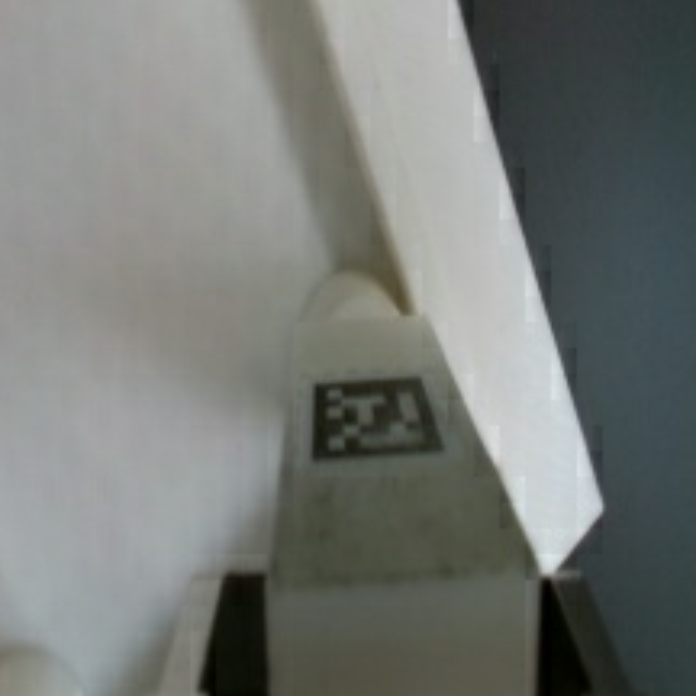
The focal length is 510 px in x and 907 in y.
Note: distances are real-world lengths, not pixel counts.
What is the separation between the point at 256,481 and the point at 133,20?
78mm

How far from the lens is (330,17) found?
0.11 meters

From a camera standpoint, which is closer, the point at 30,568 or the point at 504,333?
the point at 504,333

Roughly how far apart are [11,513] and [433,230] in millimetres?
127

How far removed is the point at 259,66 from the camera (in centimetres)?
13.8

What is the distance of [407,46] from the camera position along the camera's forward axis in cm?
11.5

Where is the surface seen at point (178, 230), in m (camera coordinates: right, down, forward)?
(-0.047, -0.018, 0.141)

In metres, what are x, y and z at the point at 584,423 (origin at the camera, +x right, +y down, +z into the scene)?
(0.075, 0.013, 0.161)

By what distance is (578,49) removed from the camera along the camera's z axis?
14.6cm

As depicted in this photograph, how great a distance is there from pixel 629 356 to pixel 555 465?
0.05 meters

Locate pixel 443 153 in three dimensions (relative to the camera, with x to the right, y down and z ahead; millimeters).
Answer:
(22, -26, 118)

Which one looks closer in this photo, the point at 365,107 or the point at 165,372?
the point at 365,107

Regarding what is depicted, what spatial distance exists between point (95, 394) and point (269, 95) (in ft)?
0.22

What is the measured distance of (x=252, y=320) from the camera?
0.15 m

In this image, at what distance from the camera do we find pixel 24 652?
151mm

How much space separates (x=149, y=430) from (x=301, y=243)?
5.3cm

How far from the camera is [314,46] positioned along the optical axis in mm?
138

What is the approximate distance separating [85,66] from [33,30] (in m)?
0.01

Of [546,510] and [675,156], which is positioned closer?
[546,510]

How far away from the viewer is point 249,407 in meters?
0.15

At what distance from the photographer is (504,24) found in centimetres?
14.3
